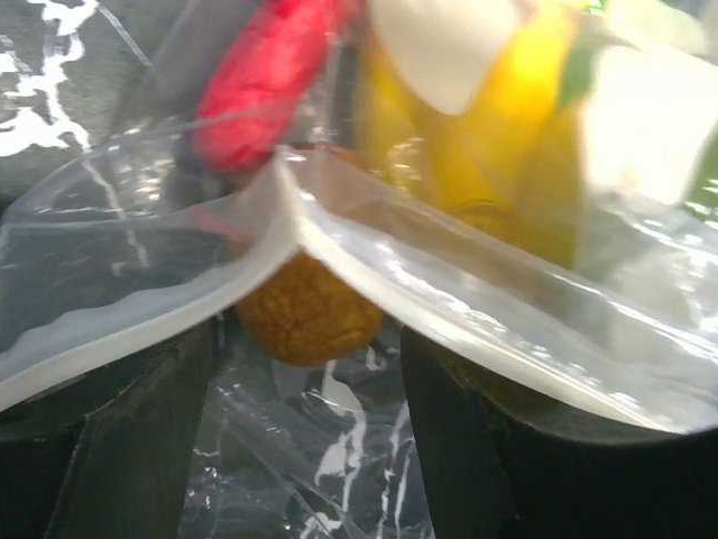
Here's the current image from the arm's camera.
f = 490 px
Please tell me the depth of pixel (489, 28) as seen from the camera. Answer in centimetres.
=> Somewhere near 12.6 cm.
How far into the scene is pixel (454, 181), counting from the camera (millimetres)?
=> Somewhere near 137 mm.
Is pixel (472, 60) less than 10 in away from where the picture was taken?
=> Yep.
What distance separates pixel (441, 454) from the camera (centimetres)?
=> Pixel (441, 454) sits about 10.8 cm away.
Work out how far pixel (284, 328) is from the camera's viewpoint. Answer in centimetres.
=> It's about 15.8 cm away.
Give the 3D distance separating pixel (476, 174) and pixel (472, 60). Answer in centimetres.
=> About 2.9 cm, straight-line.
